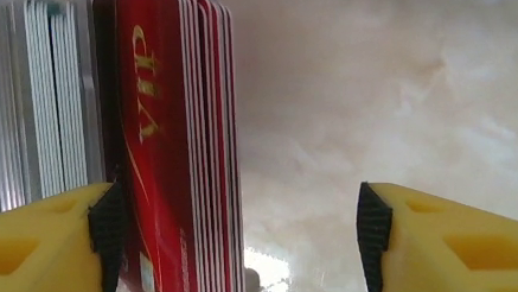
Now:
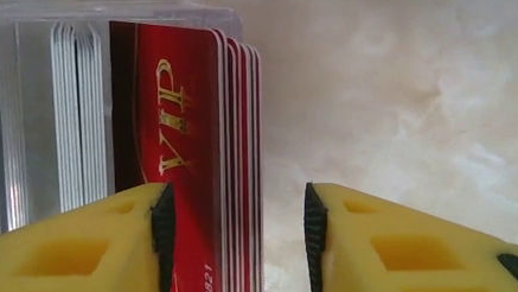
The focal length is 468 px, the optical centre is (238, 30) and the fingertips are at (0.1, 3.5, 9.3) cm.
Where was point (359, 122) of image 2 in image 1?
[359, 97]
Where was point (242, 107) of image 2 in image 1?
[214, 68]
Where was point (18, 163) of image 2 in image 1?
[8, 138]
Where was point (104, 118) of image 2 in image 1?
[81, 89]
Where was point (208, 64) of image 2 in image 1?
[175, 25]
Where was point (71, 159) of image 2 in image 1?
[49, 132]
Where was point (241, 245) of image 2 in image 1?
[218, 217]
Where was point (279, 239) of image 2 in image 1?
[282, 218]
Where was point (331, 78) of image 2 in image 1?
[328, 52]
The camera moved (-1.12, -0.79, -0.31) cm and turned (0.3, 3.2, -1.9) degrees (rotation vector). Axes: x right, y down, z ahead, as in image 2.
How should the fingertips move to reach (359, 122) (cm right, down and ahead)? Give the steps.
Match in image 1: (359, 97)
Lens distortion: small
Without the rotation = (359, 97) rotated by (-0.3, -3.2, 1.9) degrees = (329, 102)
Disparity in x = 329 - 359 = -30 px
Pixels from centre = 329 - 238 = 91 px
Depth = (focal length * move right - pixels from centre * move ahead) / disparity = (468 * (-1.12) - 91 * (-0.31)) / (-30) = (-524.16 - (-28.21)) / (-30) = -495.95 / (-30) = 16.5 cm
Right of the camera = (x - centre x) * depth / focal length = (359 - 238) * 16.5 / 468 = 4.3 cm
Down from the camera = (y - centre y) * depth / focal length = (122 - 30) * 16.5 / 468 = 3.2 cm
From the fingertips = (right, down, depth) - fingertips = (4.3, 3.2, 16.5) - (0.1, 3.5, 9.3) = (4.2, -0.3, 7.2) cm
Between the fingers? no
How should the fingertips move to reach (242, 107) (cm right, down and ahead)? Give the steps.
Match in image 1: (214, 68)
Lens distortion: small
Without the rotation = (214, 68) rotated by (-0.3, -3.2, 1.9) degrees = (186, 69)
Disparity in x = 186 - 242 = -56 px
Pixels from centre = 186 - 238 = -52 px
Depth = (focal length * move right - pixels from centre * move ahead) / disparity = (468 * (-1.12) - (-52) * (-0.31)) / (-56) = (-524.16 - 16.12) / (-56) = -540.28 / (-56) = 9.6 cm
Right of the camera = (x - centre x) * depth / focal length = (242 - 238) * 9.6 / 468 = 0.1 cm
Down from the camera = (y - centre y) * depth / focal length = (107 - 30) * 9.6 / 468 = 1.6 cm
From the fingertips = (right, down, depth) - fingertips = (0.1, 1.6, 9.6) - (0.1, 3.5, 9.3) = (0.0, -1.9, 0.3) cm
Between the fingers? maybe
